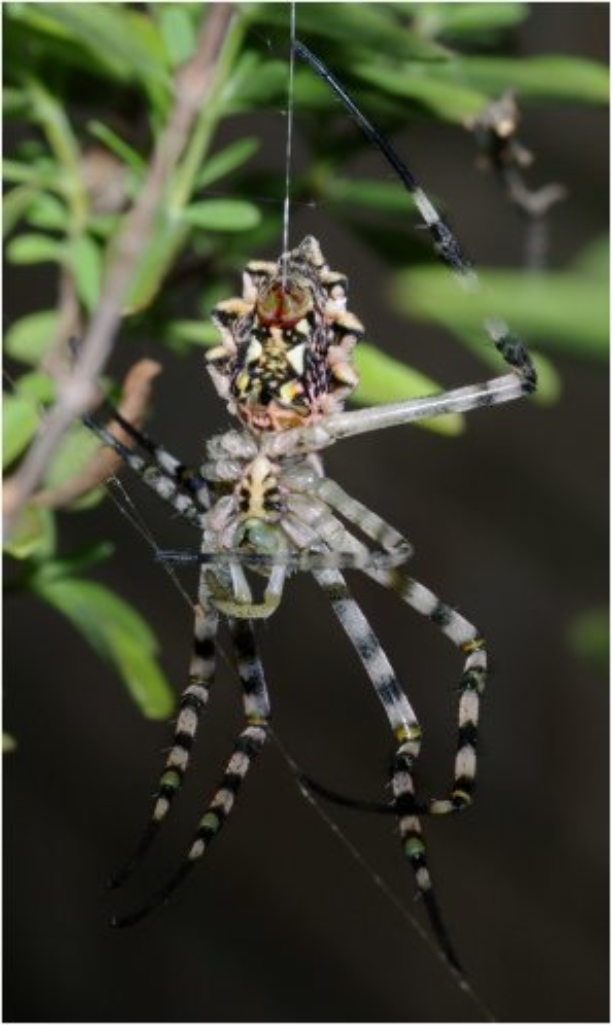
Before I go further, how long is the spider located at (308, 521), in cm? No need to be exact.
7 cm
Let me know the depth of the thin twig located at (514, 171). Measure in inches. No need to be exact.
7 in
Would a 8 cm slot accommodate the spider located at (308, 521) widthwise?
yep
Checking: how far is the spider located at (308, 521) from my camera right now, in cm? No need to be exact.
16 cm
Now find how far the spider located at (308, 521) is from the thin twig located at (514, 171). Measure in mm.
34 mm
